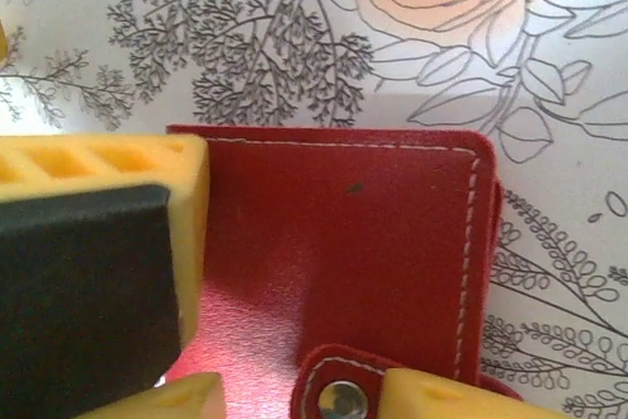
Operator: Looking at this frame, how far are the fingertips from the round metal snap stud at (336, 403) in inches?
Robot: 0.4 inches.
